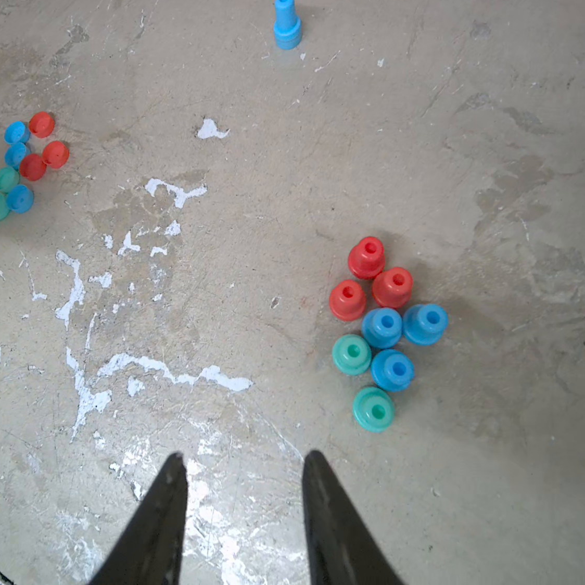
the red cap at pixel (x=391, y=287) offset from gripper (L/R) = 0.09 metres to the right.
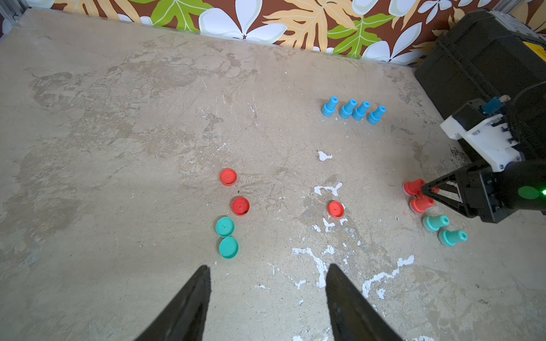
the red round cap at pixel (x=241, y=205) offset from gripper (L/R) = 0.04 metres to the left.
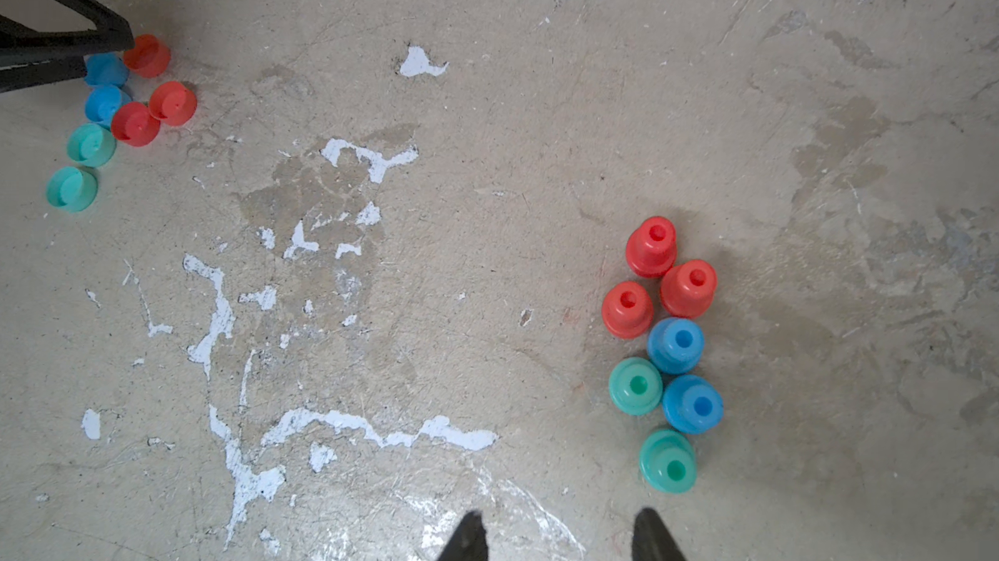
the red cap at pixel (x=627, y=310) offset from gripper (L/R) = 0.03 metres to the right.
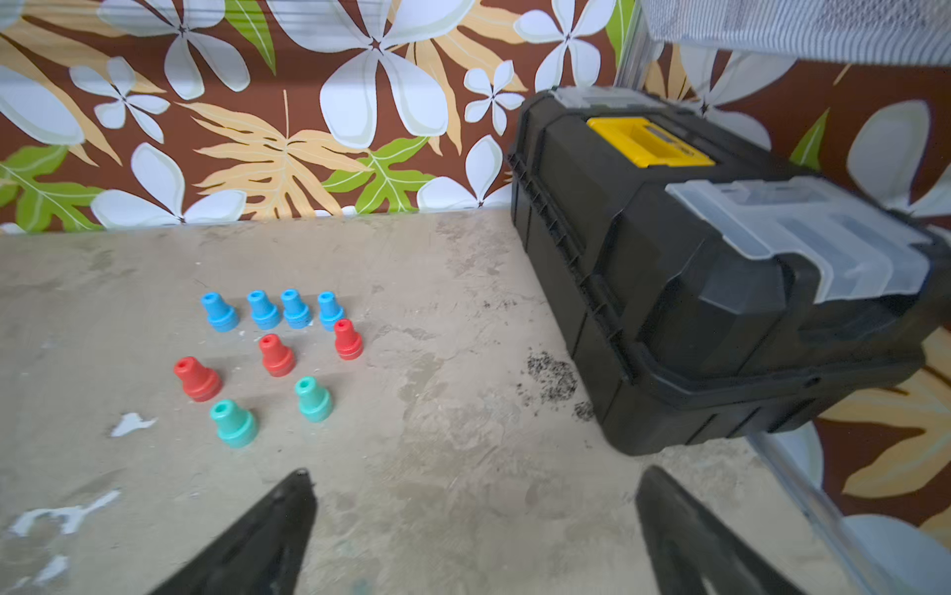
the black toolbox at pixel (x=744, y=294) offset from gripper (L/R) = 0.14 metres to the right.
